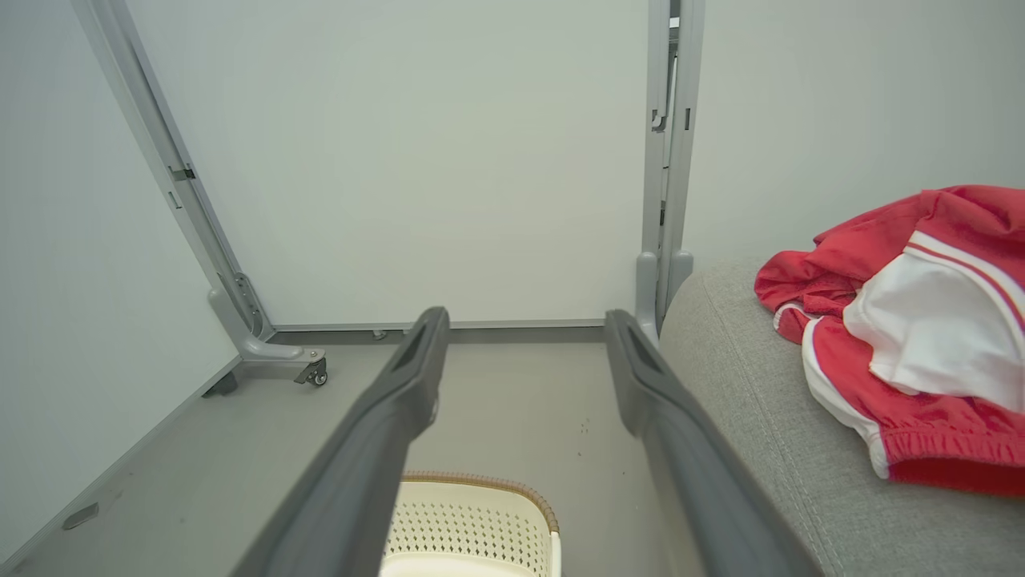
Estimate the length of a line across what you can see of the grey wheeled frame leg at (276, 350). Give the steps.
Actual span ≈ 28.3 cm
Endpoints: (216, 314), (326, 381)
Apparent span = √((326 - 216)² + (381 - 314)²) = 129 px
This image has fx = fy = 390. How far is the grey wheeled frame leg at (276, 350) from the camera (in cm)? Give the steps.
Distance from the camera = focal length × actual span / apparent span = 390 × 28.3 / 129 = 85.6 cm
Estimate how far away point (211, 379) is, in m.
0.847
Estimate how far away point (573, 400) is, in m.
0.771
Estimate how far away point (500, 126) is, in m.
0.716
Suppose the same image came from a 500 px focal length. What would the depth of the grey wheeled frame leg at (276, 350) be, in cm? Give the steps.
Distance from the camera = focal length × actual span / apparent span = 500 × 28.3 / 129 = 109.7 cm
